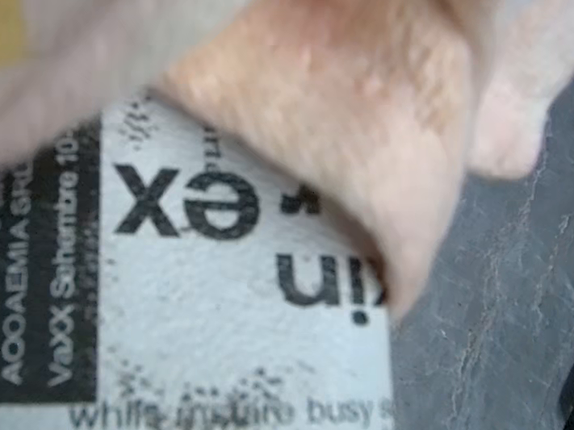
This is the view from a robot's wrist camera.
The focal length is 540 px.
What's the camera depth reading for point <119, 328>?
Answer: 6.8 centimeters
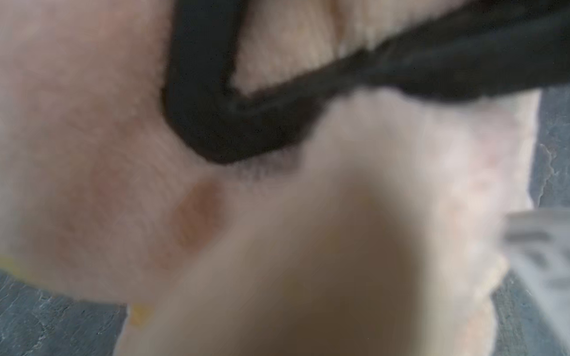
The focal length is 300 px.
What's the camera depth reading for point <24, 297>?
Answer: 20.7 centimeters
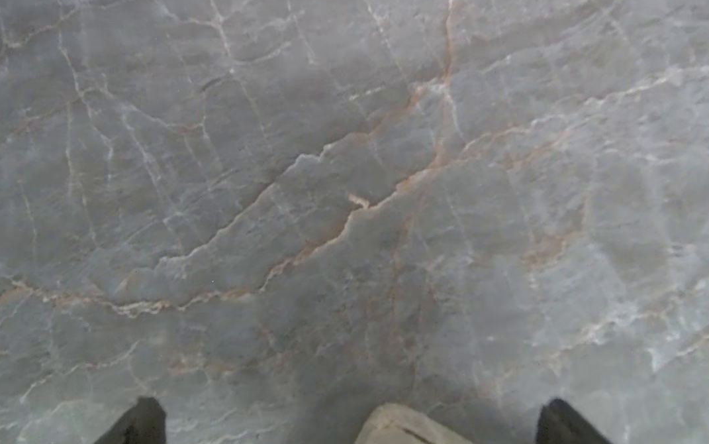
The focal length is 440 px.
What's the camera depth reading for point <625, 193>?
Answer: 13.3 centimeters
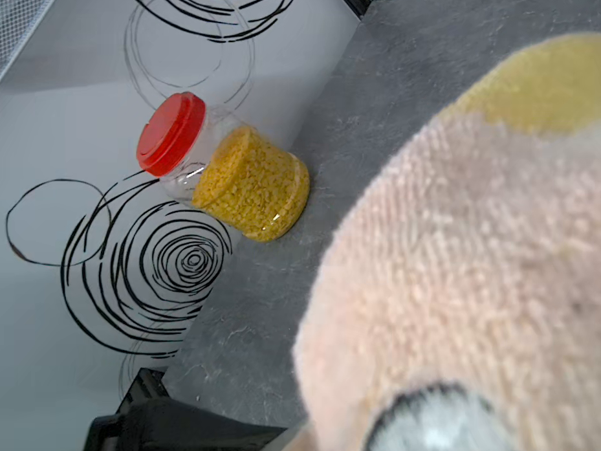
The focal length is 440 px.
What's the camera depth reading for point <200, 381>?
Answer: 69.0 centimeters
